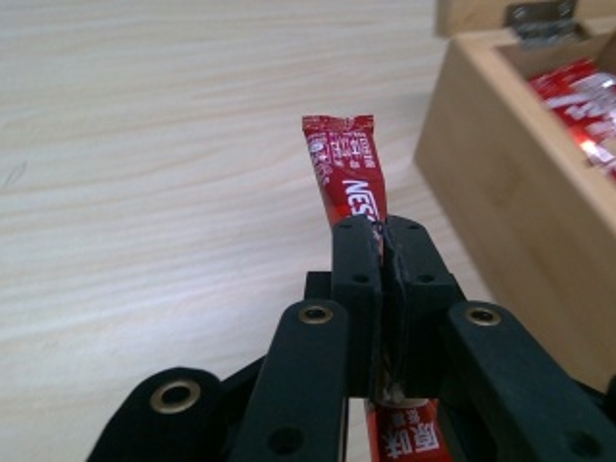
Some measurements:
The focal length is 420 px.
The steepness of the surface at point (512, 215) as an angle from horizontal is 89 degrees.
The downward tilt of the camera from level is 55 degrees.
